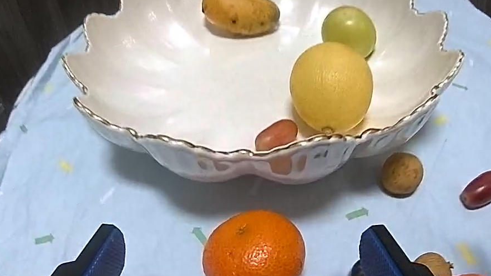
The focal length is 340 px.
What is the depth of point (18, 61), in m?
0.442
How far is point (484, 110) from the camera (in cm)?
23.1
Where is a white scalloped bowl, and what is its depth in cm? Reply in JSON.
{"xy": [182, 93], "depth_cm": 26.8}
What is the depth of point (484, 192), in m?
0.166
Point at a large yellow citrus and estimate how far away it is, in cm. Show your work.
Pixel: (329, 83)
Edge pixels: (289, 87), (373, 87)
Apparent span = 373 − 289 = 84 px
Actual span ≈ 5.2 cm
Depth = focal length × actual span ÷ apparent span = 340 × 5.2 ÷ 84 = 21.0 cm
